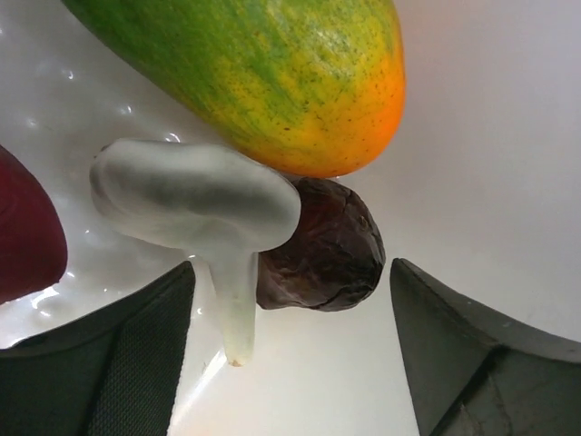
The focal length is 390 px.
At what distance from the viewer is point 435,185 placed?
7.23 inches

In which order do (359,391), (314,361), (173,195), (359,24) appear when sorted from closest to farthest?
1. (359,24)
2. (173,195)
3. (314,361)
4. (359,391)

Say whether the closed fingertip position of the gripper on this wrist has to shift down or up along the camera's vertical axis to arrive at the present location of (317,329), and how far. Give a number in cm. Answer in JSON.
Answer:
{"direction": "down", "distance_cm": 4.1}

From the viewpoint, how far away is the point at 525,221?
0.199 meters

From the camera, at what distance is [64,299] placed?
142mm

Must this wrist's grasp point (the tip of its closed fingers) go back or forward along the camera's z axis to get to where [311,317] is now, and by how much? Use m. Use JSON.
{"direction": "forward", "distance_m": 0.058}

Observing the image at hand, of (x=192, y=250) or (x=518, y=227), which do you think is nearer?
(x=192, y=250)

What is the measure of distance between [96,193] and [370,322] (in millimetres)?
175

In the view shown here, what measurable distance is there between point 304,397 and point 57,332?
184 millimetres

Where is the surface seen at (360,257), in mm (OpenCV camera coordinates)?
(25, 14, 139)

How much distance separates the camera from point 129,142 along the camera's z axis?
0.320ft

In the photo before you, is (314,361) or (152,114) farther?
(314,361)

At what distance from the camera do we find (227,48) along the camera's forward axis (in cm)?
7.4

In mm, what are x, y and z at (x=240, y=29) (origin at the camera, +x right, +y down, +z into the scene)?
(-9, -35, 72)

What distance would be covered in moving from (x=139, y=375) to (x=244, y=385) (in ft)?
0.401

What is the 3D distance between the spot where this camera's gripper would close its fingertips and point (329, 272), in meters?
0.017

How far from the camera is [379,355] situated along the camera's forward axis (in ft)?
0.830

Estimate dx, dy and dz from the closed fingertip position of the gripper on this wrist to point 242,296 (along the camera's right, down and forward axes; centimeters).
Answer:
(-2.1, 1.1, 0.5)

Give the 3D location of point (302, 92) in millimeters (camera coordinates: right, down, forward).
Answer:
(3, -27, 83)

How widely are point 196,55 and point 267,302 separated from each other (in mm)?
109

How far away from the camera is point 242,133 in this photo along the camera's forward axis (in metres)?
0.091

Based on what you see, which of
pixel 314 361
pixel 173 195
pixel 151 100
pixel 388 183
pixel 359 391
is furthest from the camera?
pixel 359 391

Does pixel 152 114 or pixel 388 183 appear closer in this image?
pixel 152 114

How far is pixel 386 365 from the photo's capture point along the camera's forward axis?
0.261m

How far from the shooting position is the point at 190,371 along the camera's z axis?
18.5 centimetres

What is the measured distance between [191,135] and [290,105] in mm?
62

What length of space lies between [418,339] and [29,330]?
0.441 ft
